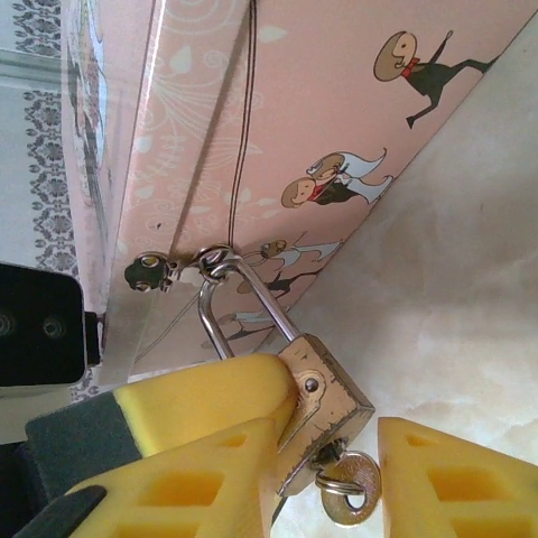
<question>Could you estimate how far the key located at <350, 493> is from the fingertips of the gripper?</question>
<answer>14 millimetres.</answer>
